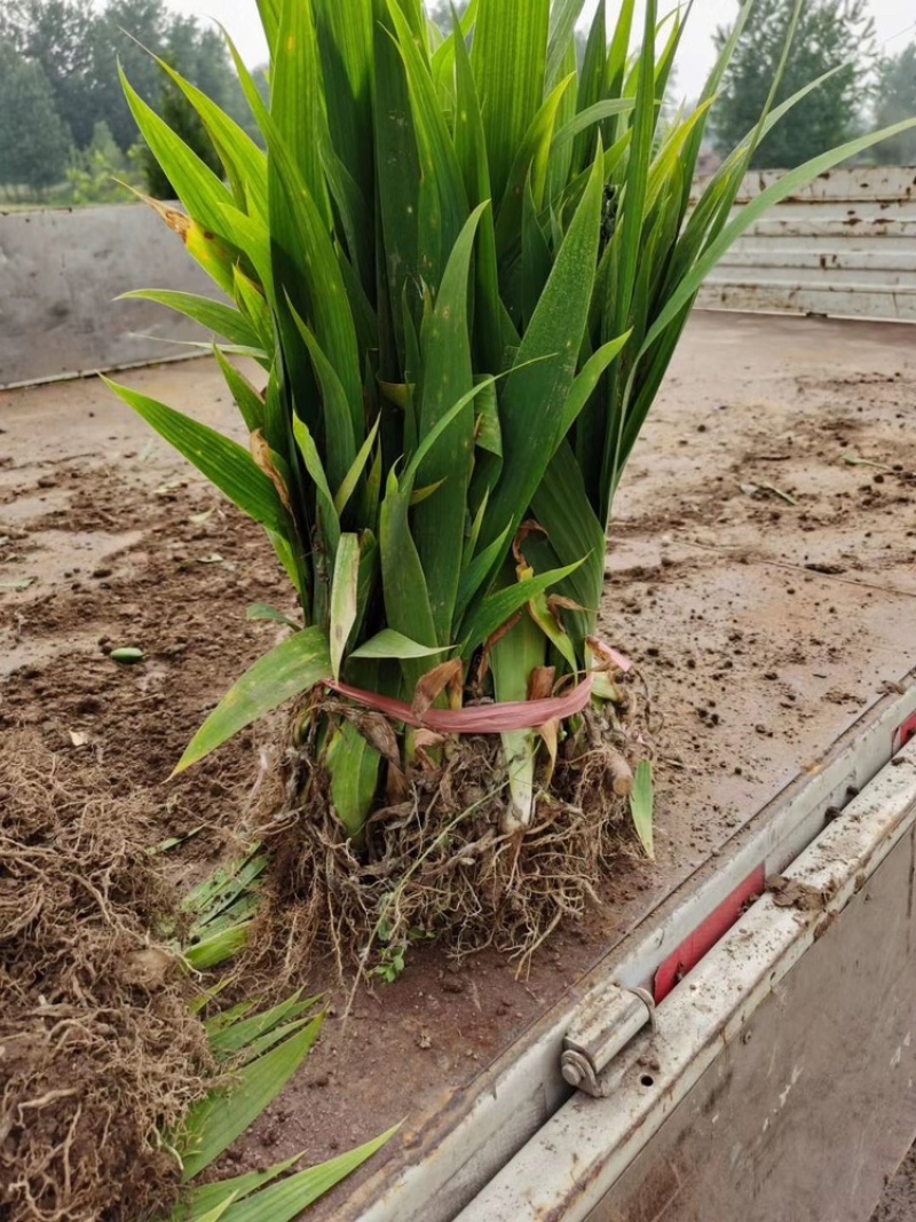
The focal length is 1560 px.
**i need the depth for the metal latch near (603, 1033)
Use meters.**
1.22 m

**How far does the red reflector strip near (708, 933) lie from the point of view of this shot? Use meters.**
1.40 m

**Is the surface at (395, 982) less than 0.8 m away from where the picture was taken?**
no

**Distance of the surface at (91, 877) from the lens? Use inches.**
47 in

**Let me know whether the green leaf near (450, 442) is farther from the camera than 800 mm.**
yes

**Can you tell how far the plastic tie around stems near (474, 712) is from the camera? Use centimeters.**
127 cm

